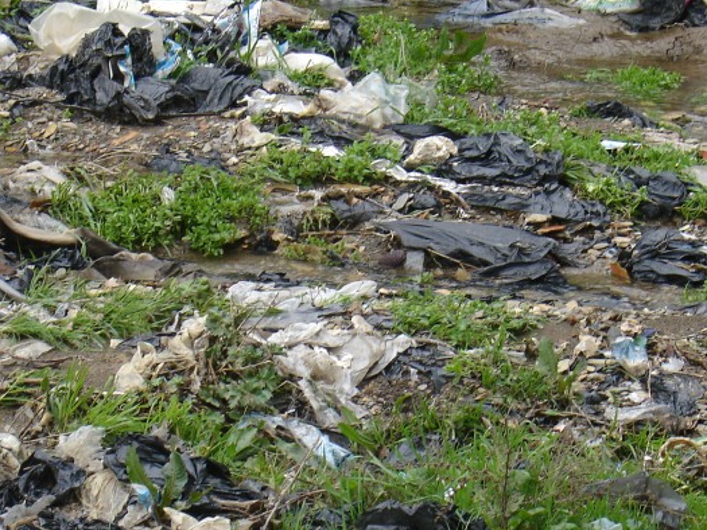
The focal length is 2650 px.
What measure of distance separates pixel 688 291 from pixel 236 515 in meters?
4.55

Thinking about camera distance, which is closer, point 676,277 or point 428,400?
point 428,400

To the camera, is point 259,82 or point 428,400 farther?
point 259,82

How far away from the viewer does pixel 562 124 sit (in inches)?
667

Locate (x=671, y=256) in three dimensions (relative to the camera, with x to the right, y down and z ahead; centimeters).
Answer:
(159, -4, 1331)

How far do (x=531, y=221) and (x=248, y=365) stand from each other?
4233 mm

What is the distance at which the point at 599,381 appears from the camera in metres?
10.5

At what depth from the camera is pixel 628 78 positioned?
19102 millimetres

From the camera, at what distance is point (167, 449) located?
29.5ft

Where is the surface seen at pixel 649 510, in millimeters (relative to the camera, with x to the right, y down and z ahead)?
(950, 788, 8496)

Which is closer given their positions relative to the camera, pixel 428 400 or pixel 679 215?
pixel 428 400

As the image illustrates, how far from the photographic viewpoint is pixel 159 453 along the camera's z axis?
8956 mm

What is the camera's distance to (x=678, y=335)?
37.3 ft

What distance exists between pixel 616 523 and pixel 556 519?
0.19 m

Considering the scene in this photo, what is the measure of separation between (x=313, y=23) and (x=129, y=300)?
27.9ft

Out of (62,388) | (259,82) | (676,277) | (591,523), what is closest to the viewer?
(591,523)

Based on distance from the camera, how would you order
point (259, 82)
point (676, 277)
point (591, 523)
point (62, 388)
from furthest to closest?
point (259, 82), point (676, 277), point (62, 388), point (591, 523)

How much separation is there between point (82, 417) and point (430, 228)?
4279 mm

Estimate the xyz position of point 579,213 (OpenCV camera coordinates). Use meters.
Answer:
(1.21, -0.28, 14.18)

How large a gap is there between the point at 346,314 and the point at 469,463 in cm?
258

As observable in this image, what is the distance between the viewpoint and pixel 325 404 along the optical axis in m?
9.91

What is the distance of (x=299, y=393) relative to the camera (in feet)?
32.9

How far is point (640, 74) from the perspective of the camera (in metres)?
19.1
